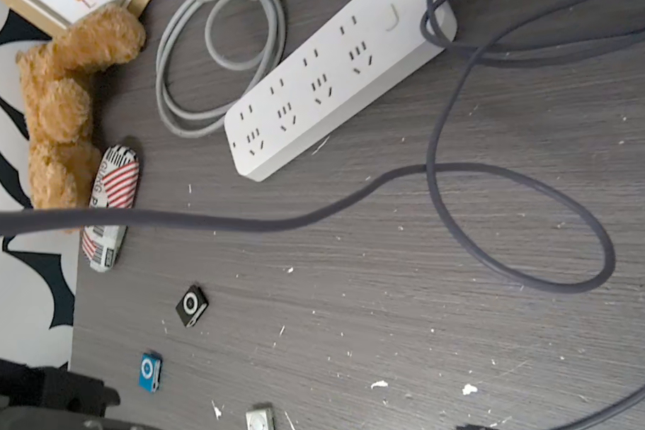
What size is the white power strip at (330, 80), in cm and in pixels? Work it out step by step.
Physical size ≈ 21.6 cm
Endpoints: (235, 163), (425, 0)
Size in pixels = √((425 - 235)² + (163 - 0)²) = 250 px
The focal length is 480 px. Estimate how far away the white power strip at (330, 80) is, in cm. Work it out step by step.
Depth = focal length · physical size / size in pixels = 480 · 21.6 / 250 = 41.5 cm
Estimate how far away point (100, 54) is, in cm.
60.3
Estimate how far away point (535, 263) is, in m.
0.341
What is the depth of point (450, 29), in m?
0.367
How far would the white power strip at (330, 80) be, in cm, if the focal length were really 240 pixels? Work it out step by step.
Depth = focal length · physical size / size in pixels = 240 · 21.6 / 250 = 20.7 cm
